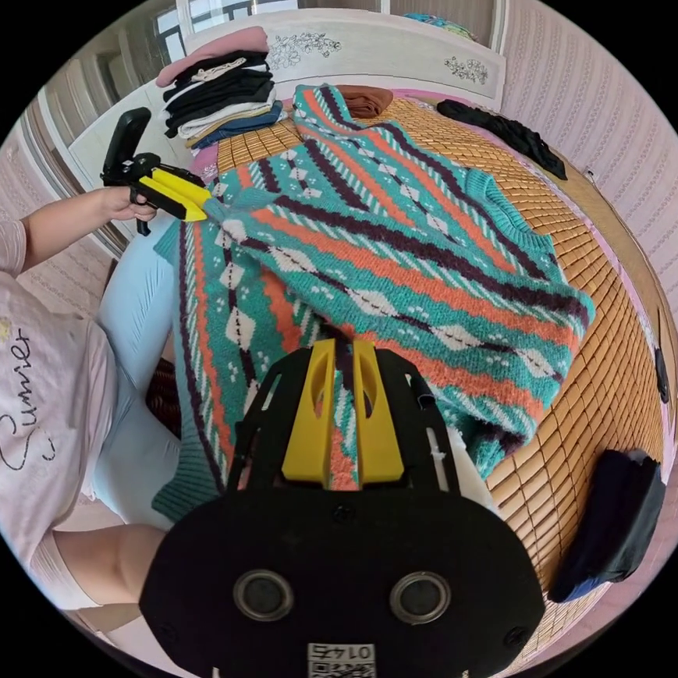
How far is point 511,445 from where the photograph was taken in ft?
0.48

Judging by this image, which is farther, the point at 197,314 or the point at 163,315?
the point at 163,315

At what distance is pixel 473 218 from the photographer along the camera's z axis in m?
0.29

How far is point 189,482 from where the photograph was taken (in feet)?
0.67

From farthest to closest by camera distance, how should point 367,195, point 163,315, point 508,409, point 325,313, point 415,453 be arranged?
point 163,315 > point 367,195 > point 325,313 > point 508,409 > point 415,453

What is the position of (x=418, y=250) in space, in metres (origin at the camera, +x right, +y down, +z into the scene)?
(0.096, -0.107, 0.242)

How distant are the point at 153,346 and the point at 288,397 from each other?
1.926 feet

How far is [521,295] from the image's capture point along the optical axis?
0.21 meters

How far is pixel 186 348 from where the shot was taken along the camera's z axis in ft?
0.77

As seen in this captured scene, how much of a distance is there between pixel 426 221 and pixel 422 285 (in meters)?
0.14

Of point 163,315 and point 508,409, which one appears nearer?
point 508,409

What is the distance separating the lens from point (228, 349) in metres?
0.22

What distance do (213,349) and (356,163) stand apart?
40.1cm

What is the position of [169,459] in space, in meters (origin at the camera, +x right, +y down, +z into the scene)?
(-0.302, 0.213, 0.283)

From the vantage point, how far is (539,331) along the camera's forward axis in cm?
17.9

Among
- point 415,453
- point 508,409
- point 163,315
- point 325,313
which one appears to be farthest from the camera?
point 163,315

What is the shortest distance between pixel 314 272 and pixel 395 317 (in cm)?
9.9

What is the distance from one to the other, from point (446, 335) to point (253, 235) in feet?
0.85

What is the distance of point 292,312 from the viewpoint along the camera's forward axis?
0.750ft

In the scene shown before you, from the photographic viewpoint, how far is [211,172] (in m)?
0.40

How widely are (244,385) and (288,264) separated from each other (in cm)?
13.9

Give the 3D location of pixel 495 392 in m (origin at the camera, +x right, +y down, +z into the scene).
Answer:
(0.133, 0.046, 0.155)
